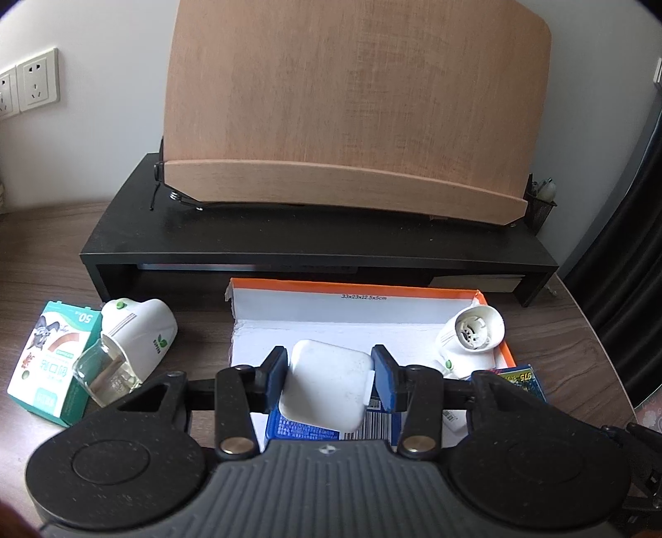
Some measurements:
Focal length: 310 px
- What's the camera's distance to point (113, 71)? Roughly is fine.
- 10 in.
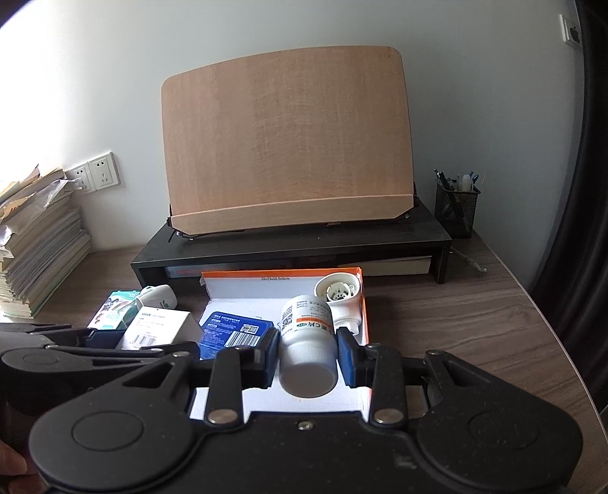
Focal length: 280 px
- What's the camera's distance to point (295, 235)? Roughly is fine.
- 16 in.
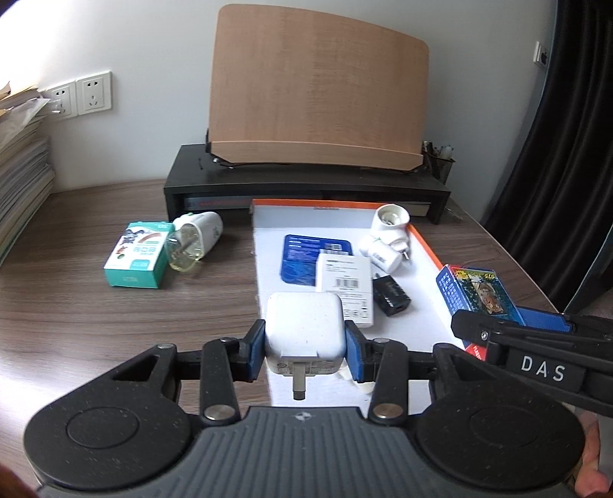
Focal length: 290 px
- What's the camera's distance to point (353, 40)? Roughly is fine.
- 15 in.
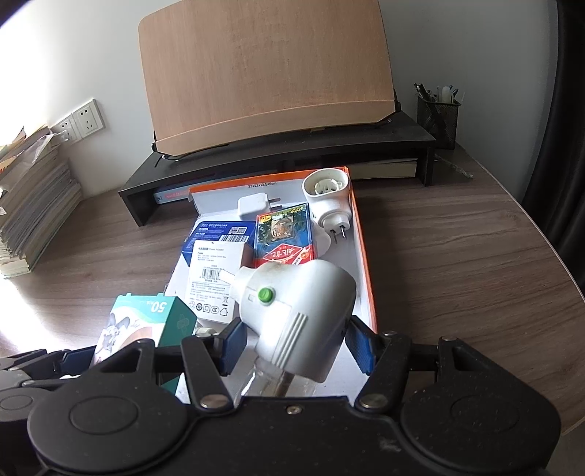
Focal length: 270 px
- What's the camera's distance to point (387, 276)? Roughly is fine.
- 11 in.
